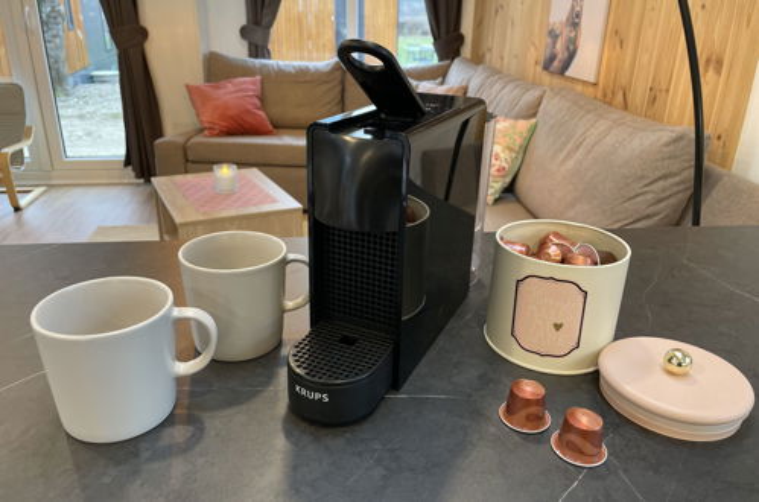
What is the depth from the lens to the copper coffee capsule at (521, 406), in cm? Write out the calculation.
Edges: (525, 378), (525, 433)
Real size across the line of sight ≈ 5.5 cm
Size in pixels = 433 − 378 = 55 px
Focal length ≈ 600 px
Distance from the camera = focal length × real size ÷ size in pixels = 600 × 5.5 ÷ 55 = 60.0 cm
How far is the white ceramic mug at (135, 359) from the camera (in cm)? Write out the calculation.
Edges: (33, 337), (218, 337)
Real size across the line of sight ≈ 17.3 cm
Size in pixels = 218 − 33 = 185 px
Distance from the camera = focal length × real size ÷ size in pixels = 600 × 17.3 ÷ 185 = 56.1 cm
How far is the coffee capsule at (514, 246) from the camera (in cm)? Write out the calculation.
Edges: (501, 242), (531, 249)
Real size across the line of sight ≈ 3.7 cm
Size in pixels = √((531 − 501)² + (249 − 242)²) = 31 px
Distance from the camera = focal length × real size ÷ size in pixels = 600 × 3.7 ÷ 31 = 71.6 cm
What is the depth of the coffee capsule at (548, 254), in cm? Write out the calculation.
Edges: (536, 253), (564, 253)
Real size across the line of sight ≈ 3.2 cm
Size in pixels = 564 − 536 = 28 px
Distance from the camera = focal length × real size ÷ size in pixels = 600 × 3.2 ÷ 28 = 68.6 cm
